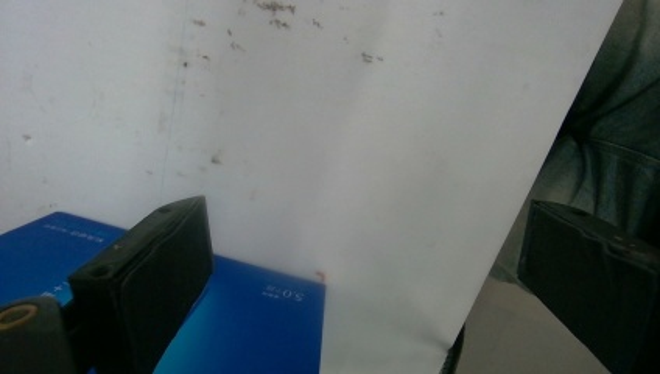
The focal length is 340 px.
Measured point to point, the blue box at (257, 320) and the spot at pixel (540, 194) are 34.7 centimetres apart.
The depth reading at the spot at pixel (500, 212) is 28.7 centimetres.
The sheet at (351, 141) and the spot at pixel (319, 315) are 14.0 centimetres apart.
